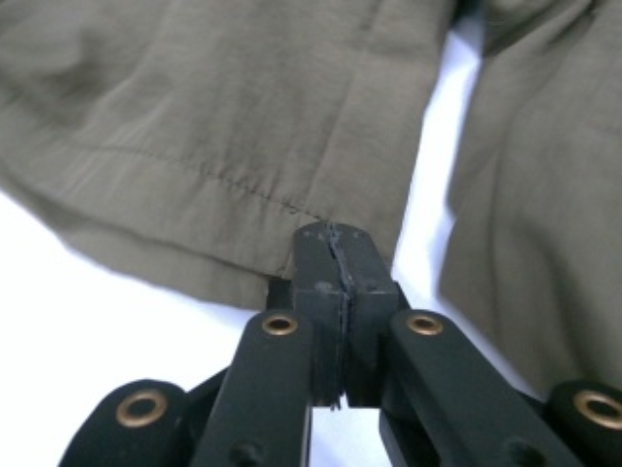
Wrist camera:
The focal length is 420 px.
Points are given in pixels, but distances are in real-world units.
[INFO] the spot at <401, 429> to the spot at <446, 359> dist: 18 millimetres.
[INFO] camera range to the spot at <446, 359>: 63 millimetres.
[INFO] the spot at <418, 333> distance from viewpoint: 69 millimetres.
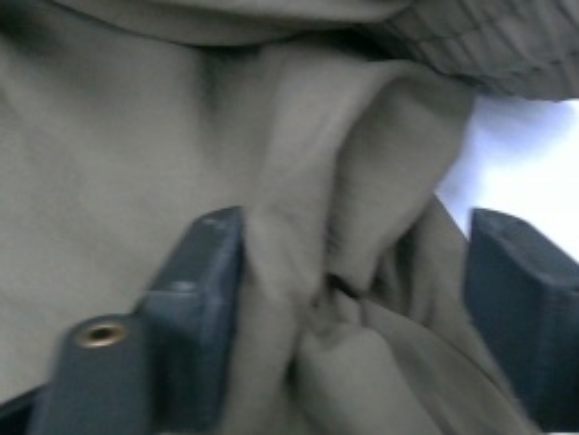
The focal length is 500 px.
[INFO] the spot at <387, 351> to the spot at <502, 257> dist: 28 millimetres.
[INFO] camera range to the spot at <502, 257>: 79 millimetres.
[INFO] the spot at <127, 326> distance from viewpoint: 66 millimetres.
